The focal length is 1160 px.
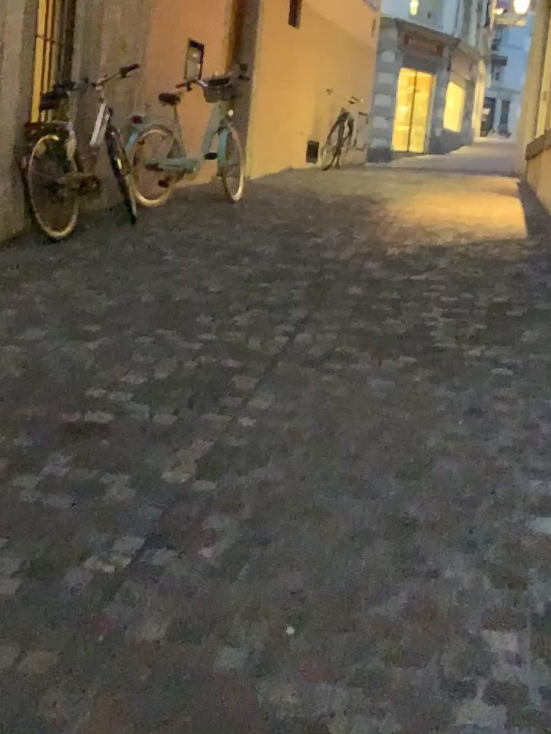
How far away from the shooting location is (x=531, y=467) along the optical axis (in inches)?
142

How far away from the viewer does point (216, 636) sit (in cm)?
252

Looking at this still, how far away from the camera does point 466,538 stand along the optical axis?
10.0 feet

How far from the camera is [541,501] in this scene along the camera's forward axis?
3.33 meters

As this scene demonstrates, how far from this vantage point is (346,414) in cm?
406

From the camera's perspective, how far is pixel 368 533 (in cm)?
307

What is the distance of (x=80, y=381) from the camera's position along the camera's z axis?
423 centimetres
